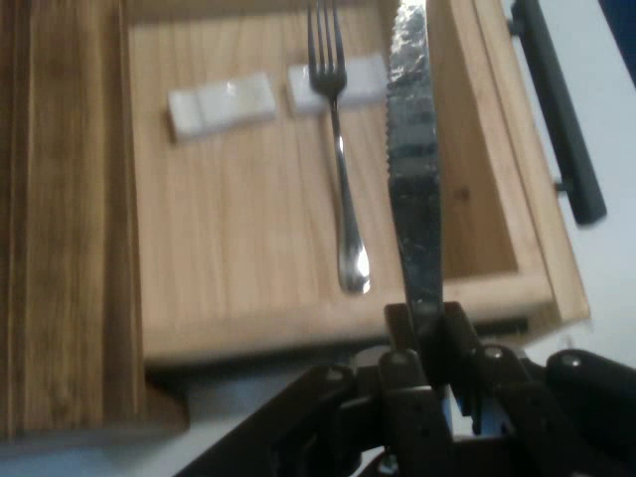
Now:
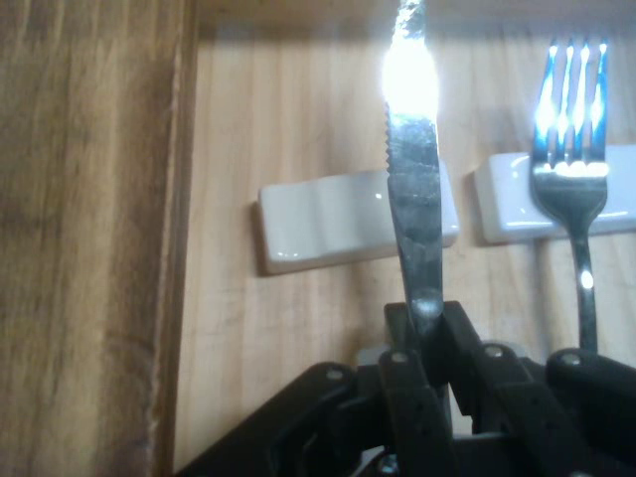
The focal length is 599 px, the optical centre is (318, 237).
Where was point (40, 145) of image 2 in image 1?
[65, 49]
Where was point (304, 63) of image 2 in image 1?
[187, 34]
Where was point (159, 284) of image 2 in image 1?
[121, 94]
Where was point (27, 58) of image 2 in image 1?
[54, 17]
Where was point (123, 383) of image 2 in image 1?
[112, 127]
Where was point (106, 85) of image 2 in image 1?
[89, 25]
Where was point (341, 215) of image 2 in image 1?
[212, 106]
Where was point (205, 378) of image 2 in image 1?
[148, 199]
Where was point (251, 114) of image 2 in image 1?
[159, 63]
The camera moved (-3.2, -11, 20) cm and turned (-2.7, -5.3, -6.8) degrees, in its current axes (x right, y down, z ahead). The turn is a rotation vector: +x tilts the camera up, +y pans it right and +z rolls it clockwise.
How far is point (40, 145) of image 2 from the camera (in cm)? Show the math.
In image 1: (65, 49)
Lens distortion: small
Without the rotation = (65, 49) rotated by (2.7, 5.3, 6.8) degrees = (149, -1)
Parallax in y = -1 − 145 = -146 px
Pixels from centre = -1 − 237 = -238 px
Depth = (focal length × move down − pixels from centre × move ahead) / parallax = (599 × (-11) − (-238) × 20) / (-146) = (-6589 − (-4760)) / (-146) = -1829 / (-146) = 12.5 cm
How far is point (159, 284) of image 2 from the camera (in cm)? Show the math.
In image 1: (121, 94)
Lens distortion: small
Without the rotation = (121, 94) rotated by (2.7, 5.3, 6.8) degrees = (198, 49)
Parallax in y = 49 − 284 = -235 px
Pixels from centre = 49 − 237 = -188 px
Depth = (focal length × move down − pixels from centre × move ahead) / parallax = (599 × (-11) − (-188) × 20) / (-235) = (-6589 − (-3760)) / (-235) = -2829 / (-235) = 12.0 cm
